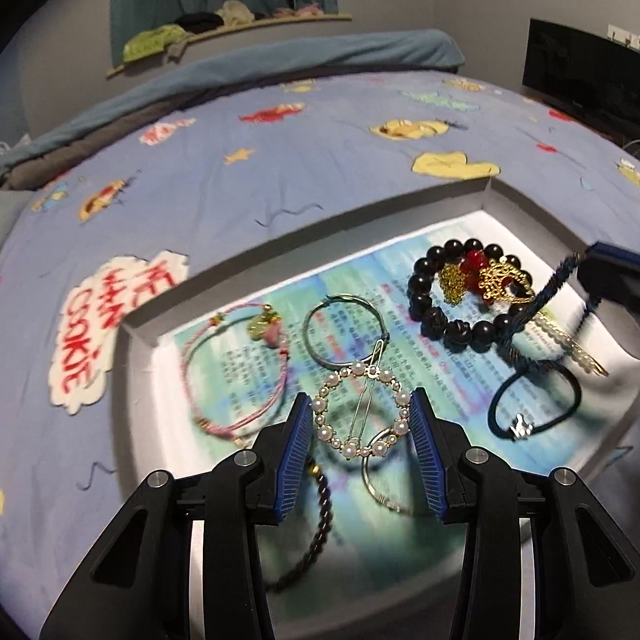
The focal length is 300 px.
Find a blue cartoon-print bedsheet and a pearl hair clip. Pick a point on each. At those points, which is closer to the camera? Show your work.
Blue cartoon-print bedsheet: at (229, 174), depth ≈ 30.4 cm
Pearl hair clip: at (371, 372), depth ≈ 12.8 cm
Compare the depths: 12.8 < 30.4
Answer: pearl hair clip
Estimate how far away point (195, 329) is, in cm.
17.3
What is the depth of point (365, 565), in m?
0.101
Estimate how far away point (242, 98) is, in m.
0.586
